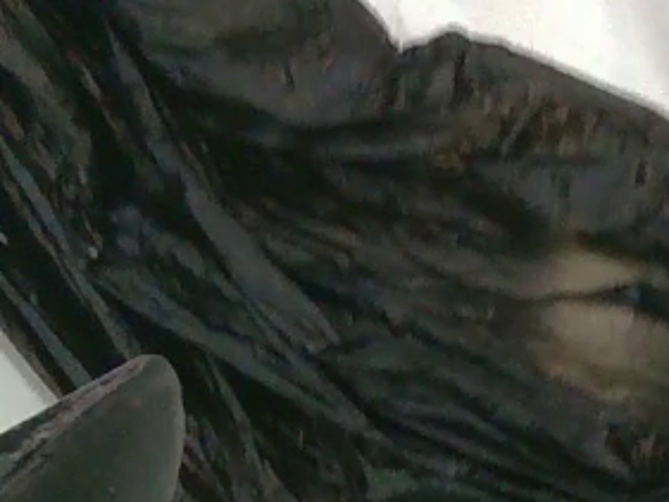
Relative to the camera, the spot at 84,322 sits at a depth of 29.9cm.
The z-distance from the camera to the spot at 291,322 is 29.9cm.
distance from the spot at 3,155 to the spot at 77,124 is roughly 2.2cm
Relative to the camera, the spot at 3,155 sits at a depth of 29.9cm.
The 3D distance between the spot at 374,255 and the spot at 110,248 comes to 7.5cm.
Along the camera's viewing axis, the spot at 374,255 is 29.9cm out.
The depth of the spot at 263,34 is 30.7cm.
The distance from the camera to the spot at 110,248 is 30.3cm.
